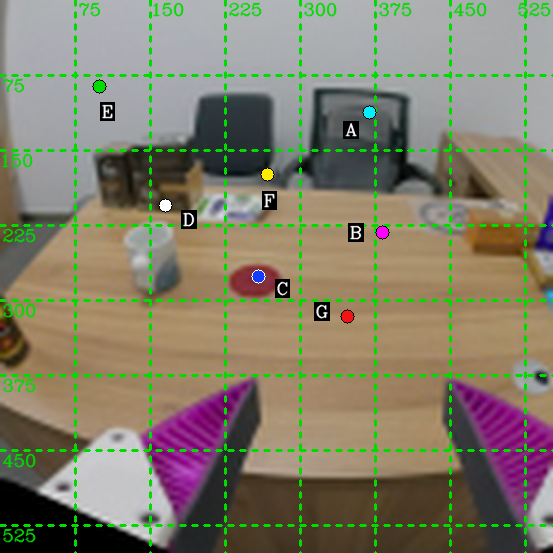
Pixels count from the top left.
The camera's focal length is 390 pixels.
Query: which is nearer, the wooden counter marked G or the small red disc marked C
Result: the wooden counter
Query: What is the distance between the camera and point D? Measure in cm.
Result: roughly 89.0 cm
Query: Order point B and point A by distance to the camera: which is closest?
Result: point B
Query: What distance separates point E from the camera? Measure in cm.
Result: roughly 192.9 cm
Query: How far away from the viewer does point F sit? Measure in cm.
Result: roughly 205.0 cm
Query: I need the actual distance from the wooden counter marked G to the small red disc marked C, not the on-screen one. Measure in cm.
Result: roughly 18.1 cm
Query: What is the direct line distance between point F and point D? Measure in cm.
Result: roughly 124.0 cm
